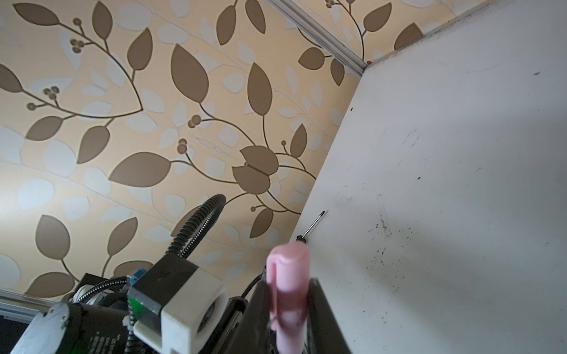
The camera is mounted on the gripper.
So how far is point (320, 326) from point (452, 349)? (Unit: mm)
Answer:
289 mm
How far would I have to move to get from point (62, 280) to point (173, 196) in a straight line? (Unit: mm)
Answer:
341 mm
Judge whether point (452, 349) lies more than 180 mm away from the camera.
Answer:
yep
